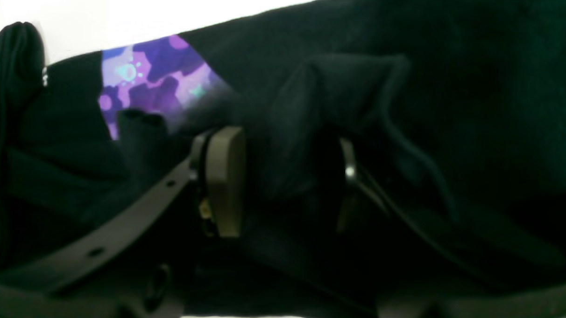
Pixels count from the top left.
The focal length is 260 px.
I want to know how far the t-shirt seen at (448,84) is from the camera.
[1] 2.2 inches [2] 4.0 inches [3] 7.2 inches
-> 2
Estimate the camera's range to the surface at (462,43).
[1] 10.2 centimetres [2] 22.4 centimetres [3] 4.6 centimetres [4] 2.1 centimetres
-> 1
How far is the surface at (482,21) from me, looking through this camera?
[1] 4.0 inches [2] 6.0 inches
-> 1
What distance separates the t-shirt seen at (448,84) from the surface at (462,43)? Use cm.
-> 1.7 centimetres
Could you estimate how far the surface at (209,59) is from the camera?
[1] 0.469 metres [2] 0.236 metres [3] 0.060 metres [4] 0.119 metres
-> 4
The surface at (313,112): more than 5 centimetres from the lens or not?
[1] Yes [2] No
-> 1
